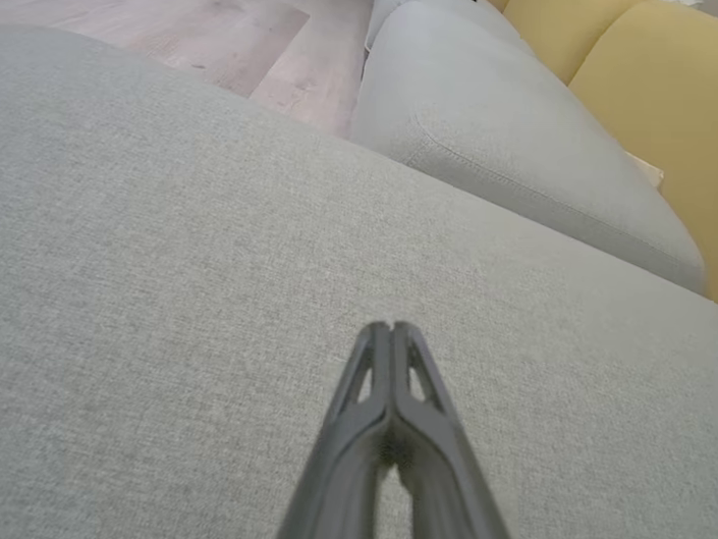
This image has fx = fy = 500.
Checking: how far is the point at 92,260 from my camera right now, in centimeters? I'd estimate 21.7 cm.
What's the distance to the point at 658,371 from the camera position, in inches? Roughly 12.6 in.
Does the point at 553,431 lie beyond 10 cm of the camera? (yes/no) Yes.
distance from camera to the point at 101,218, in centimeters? About 23.8 cm.
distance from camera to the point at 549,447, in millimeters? Roughly 232 mm from the viewpoint.
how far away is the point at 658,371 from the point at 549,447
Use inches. ~5.6 in
